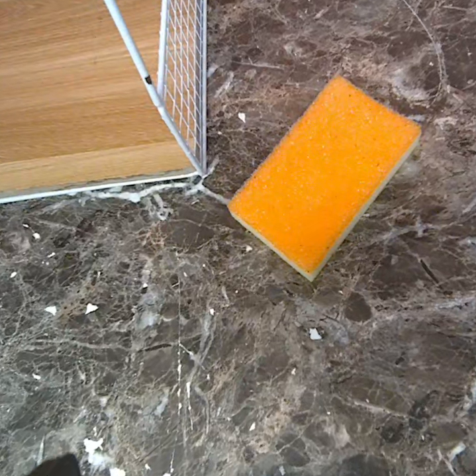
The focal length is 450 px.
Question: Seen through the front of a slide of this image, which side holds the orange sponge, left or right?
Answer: Right

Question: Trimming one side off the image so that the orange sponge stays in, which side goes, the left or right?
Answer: Left

